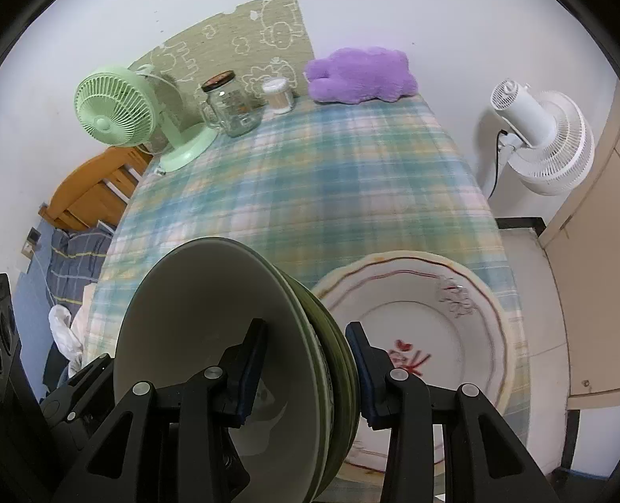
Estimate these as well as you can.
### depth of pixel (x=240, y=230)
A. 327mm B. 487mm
A

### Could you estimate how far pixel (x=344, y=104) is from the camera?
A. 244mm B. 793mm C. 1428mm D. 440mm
D

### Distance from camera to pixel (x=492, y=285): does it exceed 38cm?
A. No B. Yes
A

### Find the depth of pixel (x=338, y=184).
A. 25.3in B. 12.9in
B

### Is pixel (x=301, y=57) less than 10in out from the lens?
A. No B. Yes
A

